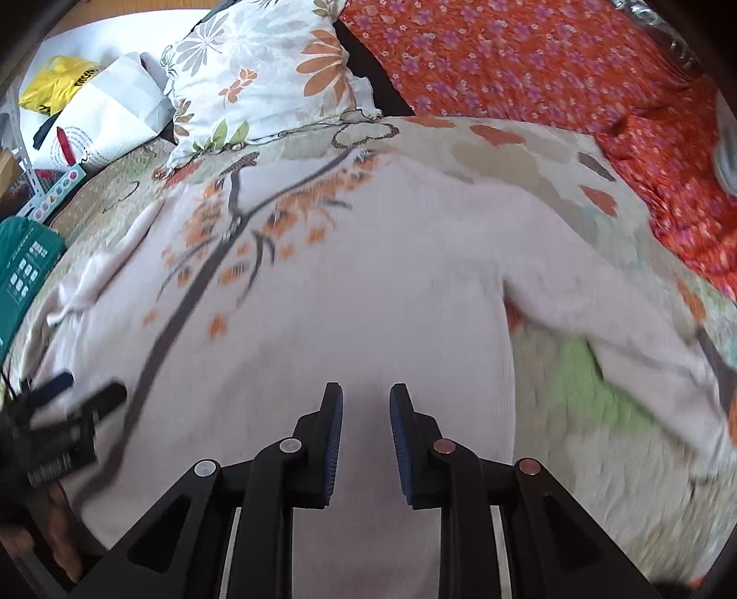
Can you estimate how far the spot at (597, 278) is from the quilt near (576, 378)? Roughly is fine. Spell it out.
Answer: eight centimetres
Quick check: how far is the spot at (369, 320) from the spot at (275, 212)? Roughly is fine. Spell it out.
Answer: fifteen centimetres
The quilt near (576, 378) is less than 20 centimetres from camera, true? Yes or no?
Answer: yes
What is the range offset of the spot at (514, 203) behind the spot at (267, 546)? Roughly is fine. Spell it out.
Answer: seventeen centimetres
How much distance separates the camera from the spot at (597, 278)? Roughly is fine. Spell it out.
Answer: sixteen centimetres
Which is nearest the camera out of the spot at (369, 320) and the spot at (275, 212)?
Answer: the spot at (369, 320)
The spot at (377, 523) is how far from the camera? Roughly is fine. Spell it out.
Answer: ten centimetres
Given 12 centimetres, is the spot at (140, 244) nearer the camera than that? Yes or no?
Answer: no
